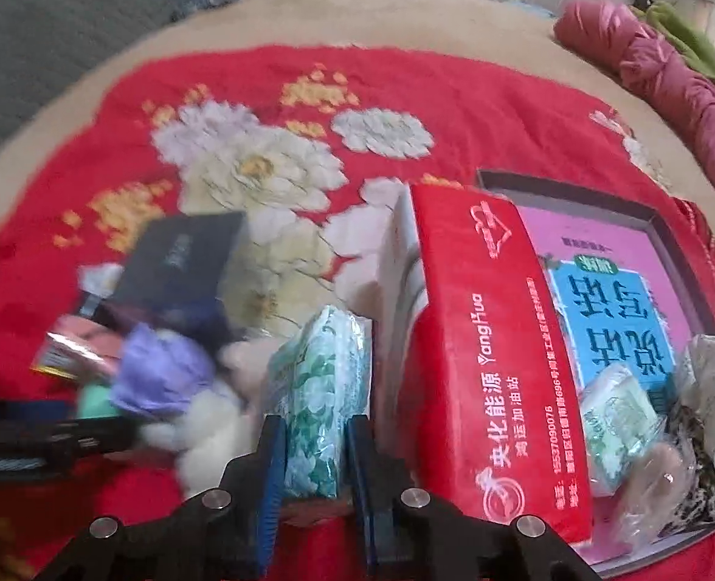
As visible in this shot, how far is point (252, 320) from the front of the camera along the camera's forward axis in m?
0.235

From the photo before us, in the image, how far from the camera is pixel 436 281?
0.486ft

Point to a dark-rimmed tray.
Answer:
[639, 250]

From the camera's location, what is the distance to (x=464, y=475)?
103mm

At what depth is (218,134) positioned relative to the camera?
1.252 ft

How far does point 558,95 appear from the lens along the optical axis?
1.592 ft

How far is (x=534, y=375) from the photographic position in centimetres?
12.8

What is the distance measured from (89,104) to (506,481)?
745 millimetres

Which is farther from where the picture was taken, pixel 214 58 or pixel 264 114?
pixel 214 58

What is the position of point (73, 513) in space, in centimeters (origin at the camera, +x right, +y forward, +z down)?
(-16.2, 14.0, 12.6)

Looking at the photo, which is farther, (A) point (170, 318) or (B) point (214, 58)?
(B) point (214, 58)

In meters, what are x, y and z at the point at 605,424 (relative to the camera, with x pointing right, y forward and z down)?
(0.143, 0.168, 0.070)

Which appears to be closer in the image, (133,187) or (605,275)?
(605,275)

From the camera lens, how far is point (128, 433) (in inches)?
6.08

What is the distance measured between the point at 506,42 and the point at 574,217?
68.6 cm

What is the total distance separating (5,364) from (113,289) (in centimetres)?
15.2

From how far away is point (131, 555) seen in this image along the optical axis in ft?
0.161

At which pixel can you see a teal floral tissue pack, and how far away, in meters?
[320,393], 0.118 meters

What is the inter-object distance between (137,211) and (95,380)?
185 mm
